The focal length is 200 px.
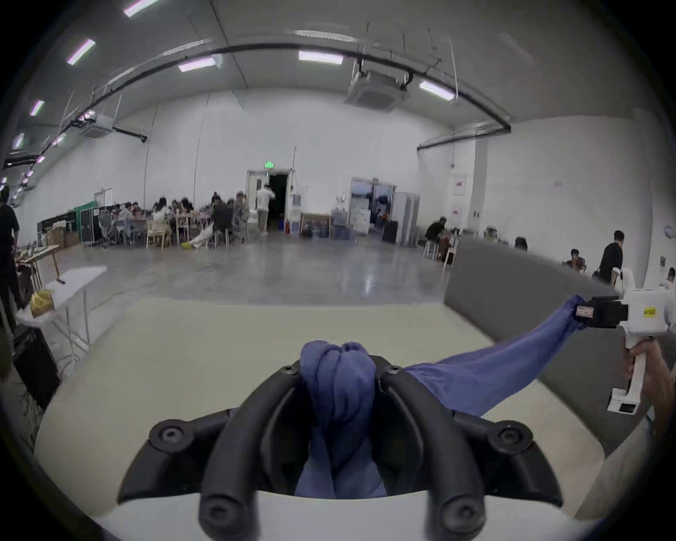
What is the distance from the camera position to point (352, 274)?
3.50 metres

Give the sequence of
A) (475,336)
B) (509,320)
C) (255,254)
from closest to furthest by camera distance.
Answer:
(509,320)
(475,336)
(255,254)

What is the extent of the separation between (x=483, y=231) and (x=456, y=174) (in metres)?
2.50

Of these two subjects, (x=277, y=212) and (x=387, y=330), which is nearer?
(x=387, y=330)

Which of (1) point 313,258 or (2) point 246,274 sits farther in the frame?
(1) point 313,258

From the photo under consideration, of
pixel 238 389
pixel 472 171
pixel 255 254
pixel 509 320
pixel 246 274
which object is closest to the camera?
pixel 238 389

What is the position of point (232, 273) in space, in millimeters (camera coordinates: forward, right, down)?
(2871, -1666, 32)

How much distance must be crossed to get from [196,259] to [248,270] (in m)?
1.24

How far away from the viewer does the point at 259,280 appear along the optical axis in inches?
108.13

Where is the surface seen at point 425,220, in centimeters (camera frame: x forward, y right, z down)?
(723.3, 343.4, -199.4)

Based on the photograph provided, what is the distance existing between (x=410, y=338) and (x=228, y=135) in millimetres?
7490

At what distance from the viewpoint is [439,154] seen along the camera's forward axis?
6.48m

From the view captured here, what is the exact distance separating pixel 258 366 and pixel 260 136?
7013 mm

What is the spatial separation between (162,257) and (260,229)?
3.52 meters

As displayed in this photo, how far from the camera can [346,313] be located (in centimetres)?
103.8

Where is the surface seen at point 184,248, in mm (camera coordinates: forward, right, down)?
(3768, -3590, -536)

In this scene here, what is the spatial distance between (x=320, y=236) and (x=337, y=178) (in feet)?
6.83

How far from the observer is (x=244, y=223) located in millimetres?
4914

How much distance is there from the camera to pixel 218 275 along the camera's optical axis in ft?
8.91

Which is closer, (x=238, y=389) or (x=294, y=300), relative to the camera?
(x=238, y=389)

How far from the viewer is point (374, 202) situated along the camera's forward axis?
23.635 feet

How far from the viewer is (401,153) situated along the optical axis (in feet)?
20.65

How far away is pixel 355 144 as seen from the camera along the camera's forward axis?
5.94 meters
